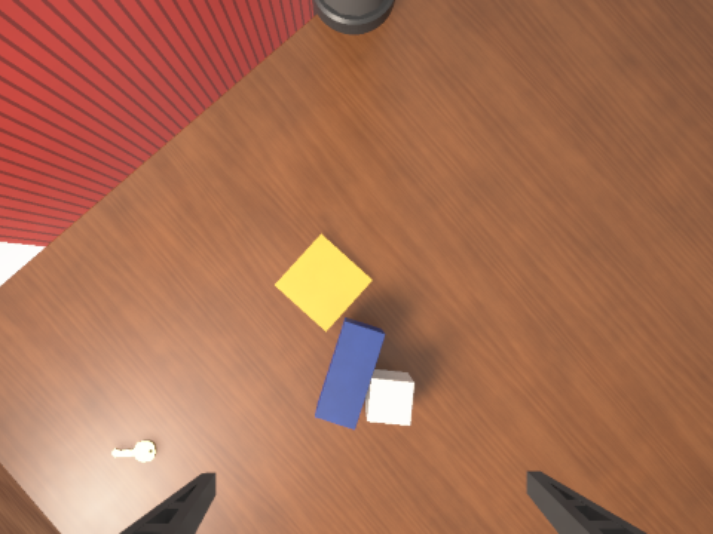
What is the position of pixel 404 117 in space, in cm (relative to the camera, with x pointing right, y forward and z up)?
(5.1, 42.7, 15.8)

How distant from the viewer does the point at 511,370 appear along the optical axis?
0.424 meters

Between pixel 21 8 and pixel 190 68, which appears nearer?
pixel 21 8

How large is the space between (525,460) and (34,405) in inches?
20.07

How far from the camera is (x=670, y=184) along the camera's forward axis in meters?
0.435

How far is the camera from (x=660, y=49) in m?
0.439

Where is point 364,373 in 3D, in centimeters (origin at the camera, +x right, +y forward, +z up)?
(0.7, 37.8, -10.0)

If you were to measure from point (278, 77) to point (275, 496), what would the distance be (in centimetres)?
43.7

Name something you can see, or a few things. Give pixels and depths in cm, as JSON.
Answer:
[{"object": "tile", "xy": [323, 282], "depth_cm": 41.6}, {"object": "key", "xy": [138, 451], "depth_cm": 40.4}, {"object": "block", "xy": [349, 373], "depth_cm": 37.7}]

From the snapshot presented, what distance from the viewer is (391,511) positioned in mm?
415

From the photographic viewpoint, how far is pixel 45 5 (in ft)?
1.403

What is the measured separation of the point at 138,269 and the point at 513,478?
0.446 metres

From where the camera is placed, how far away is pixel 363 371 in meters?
0.378

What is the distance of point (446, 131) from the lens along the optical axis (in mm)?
428

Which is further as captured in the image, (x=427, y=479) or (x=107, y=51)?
(x=107, y=51)

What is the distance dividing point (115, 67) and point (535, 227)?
0.597m

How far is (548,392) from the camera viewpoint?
42.4 cm

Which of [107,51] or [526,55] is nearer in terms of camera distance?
[526,55]
